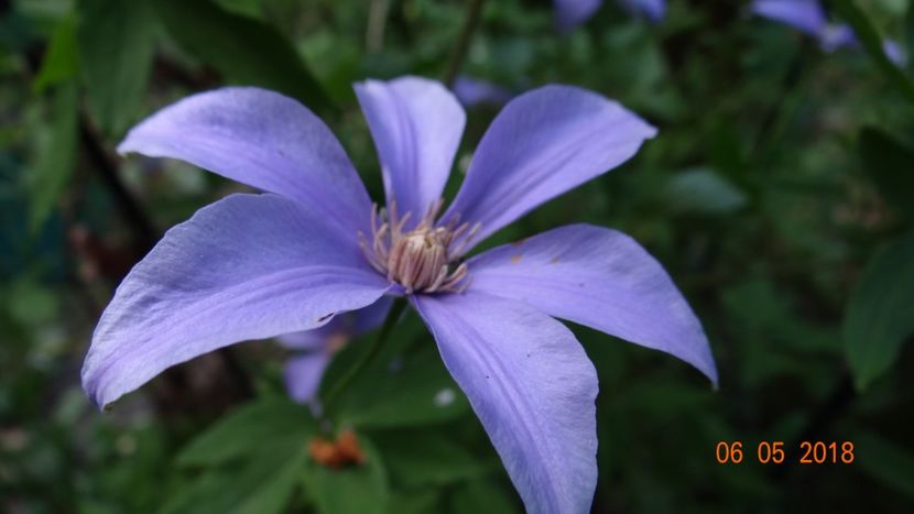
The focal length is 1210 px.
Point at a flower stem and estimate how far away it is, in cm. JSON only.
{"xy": [366, 356], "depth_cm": 25.6}
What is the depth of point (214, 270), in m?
0.221
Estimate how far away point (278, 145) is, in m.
0.251
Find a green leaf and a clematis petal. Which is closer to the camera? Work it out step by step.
Green leaf: pixel (54, 156), depth ≈ 31.3 cm
Clematis petal: pixel (226, 288), depth ≈ 22.1 cm
Compare the depths: 22.1 < 31.3
Answer: clematis petal
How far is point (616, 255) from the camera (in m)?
0.251
